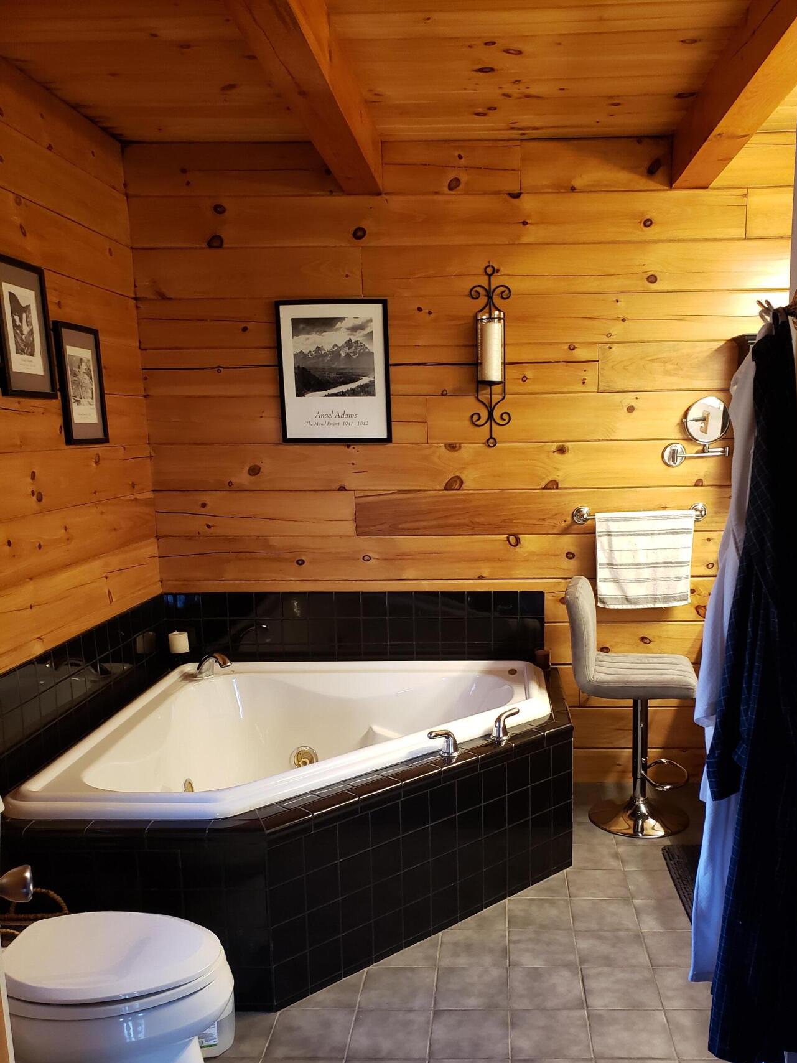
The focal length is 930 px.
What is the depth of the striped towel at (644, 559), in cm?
375.5
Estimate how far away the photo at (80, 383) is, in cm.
320.1
